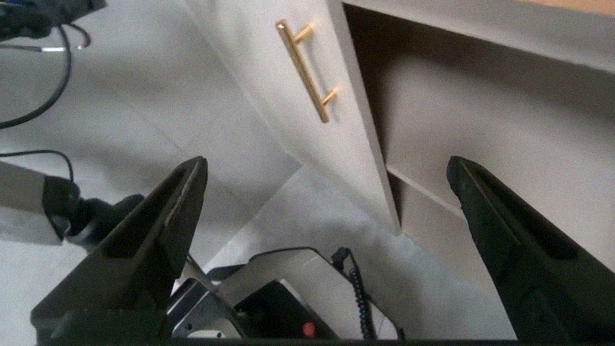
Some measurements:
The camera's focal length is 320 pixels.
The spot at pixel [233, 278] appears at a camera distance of 918 mm.
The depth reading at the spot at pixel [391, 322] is 780 mm.
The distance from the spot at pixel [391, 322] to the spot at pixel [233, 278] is 451 mm.
